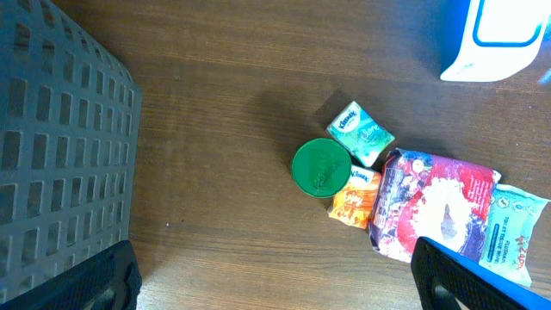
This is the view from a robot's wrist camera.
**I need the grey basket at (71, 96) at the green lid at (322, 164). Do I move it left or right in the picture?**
Right

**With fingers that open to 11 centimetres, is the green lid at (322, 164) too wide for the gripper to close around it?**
No

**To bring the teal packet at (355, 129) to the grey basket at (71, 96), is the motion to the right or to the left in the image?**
Left

